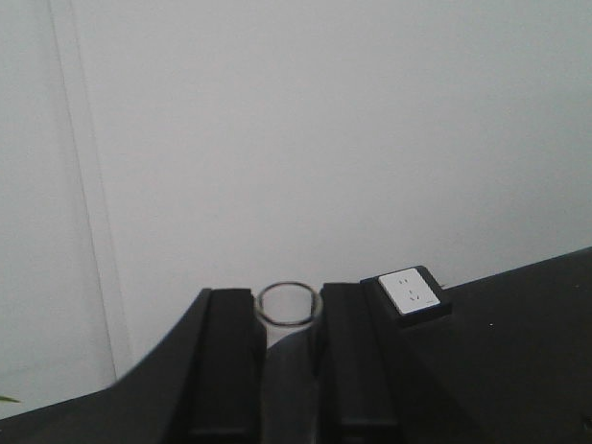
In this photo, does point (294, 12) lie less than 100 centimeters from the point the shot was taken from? yes
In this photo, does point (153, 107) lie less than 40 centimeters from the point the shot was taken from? no
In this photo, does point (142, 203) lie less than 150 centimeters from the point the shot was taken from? yes
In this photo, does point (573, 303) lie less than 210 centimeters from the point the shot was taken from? yes
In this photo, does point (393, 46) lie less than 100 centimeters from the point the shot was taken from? yes
